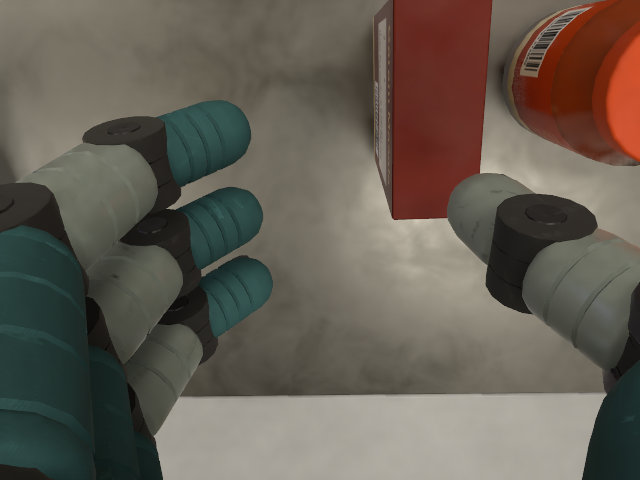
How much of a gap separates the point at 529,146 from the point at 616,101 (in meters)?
0.159

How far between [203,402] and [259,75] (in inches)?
13.35

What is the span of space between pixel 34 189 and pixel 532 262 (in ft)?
0.469

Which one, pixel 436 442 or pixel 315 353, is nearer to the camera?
pixel 315 353

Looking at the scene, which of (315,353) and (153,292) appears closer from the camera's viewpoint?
(153,292)

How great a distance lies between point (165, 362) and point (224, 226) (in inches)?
2.15

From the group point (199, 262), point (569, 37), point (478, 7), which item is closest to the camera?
point (199, 262)

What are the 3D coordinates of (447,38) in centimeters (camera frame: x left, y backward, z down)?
(-6.0, -22.3, -9.4)

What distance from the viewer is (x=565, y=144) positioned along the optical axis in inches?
11.90

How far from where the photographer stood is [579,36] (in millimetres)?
266

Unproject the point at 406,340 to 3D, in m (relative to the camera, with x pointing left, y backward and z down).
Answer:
(-0.085, -0.470, 0.099)

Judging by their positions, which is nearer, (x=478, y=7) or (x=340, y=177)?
(x=478, y=7)

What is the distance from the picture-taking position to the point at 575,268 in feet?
0.458

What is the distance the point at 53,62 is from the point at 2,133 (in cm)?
8.1

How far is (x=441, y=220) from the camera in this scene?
423 millimetres

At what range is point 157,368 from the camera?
0.169 m

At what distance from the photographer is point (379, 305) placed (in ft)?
1.500

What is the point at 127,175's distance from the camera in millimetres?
139

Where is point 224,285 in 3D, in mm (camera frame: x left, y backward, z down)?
(41, -206, 20)

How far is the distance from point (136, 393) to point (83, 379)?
85mm

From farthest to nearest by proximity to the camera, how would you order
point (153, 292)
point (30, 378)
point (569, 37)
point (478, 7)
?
1. point (569, 37)
2. point (478, 7)
3. point (153, 292)
4. point (30, 378)

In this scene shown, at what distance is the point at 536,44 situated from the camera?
31.9cm

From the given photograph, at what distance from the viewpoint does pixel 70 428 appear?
0.069m
